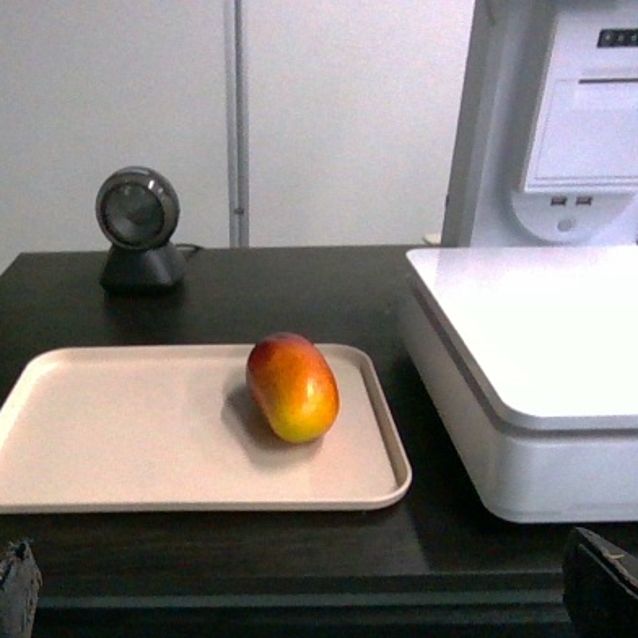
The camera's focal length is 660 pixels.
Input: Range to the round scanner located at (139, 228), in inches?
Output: About 28.6 inches.
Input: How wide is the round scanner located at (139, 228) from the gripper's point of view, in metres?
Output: The round scanner located at (139, 228): about 0.080 metres.
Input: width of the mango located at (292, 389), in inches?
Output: It's about 2.4 inches across.
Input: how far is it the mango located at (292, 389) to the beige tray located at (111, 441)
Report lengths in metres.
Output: Around 0.142 metres, point to point.
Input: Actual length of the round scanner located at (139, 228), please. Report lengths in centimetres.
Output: Maybe 13.6 centimetres.
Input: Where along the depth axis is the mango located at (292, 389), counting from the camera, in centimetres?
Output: 46.4 centimetres.
